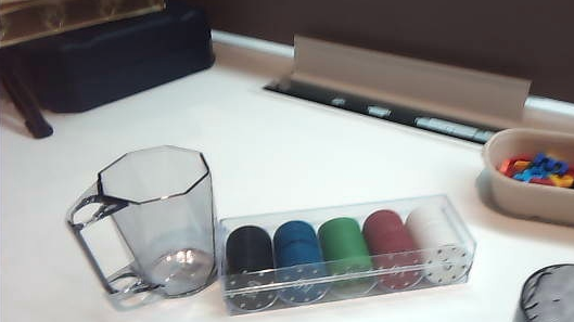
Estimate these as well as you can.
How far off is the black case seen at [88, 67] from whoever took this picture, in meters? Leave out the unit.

0.657

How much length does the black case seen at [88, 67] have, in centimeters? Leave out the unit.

26.7

